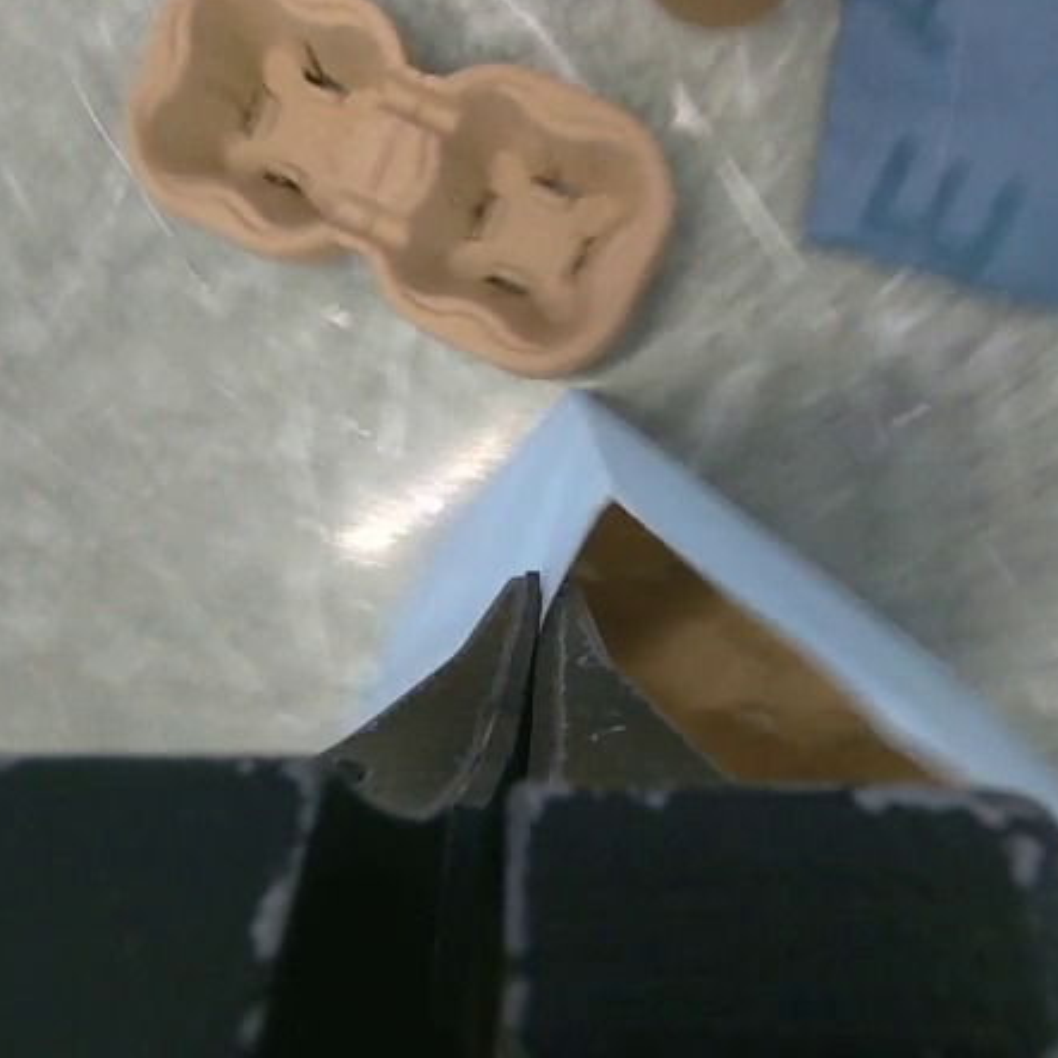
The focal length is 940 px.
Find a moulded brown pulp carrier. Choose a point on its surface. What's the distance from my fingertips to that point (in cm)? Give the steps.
Where the fingertips would meet: at (547, 602), depth ≈ 14.9 cm
Moulded brown pulp carrier: at (505, 199), depth ≈ 39.0 cm
Forward = object depth - fingertip depth = 39.0 - 14.9 = 24.1 cm
Right of the fingertips ≈ -2.7 cm
Down from the fingertips ≈ -13.9 cm
Total distance = sqrt(forward^2 + right^2 + down^2) = sqrt(24.1^2 + (-2.7)^2 + (-13.9)^2) = 28.0 cm
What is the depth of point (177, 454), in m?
0.435
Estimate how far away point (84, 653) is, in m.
0.448
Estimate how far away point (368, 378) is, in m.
0.424
